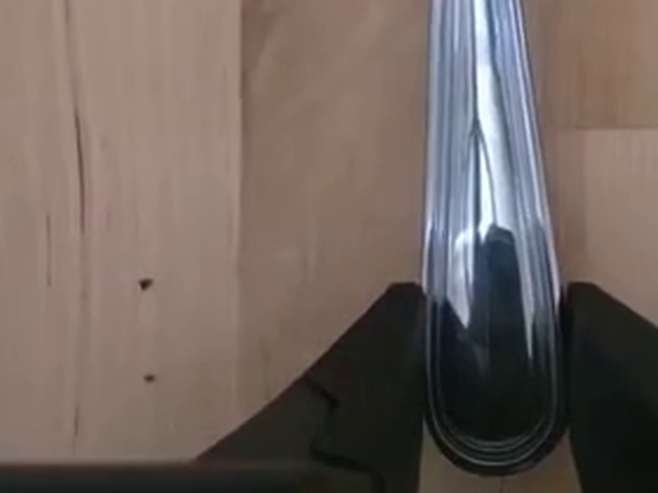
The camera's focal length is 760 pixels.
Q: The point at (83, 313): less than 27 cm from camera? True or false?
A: True
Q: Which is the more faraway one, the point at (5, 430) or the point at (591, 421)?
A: Probably the point at (5, 430).
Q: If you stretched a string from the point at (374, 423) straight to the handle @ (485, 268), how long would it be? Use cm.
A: Around 3.4 cm.
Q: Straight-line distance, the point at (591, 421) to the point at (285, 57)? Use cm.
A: Just about 6.2 cm.
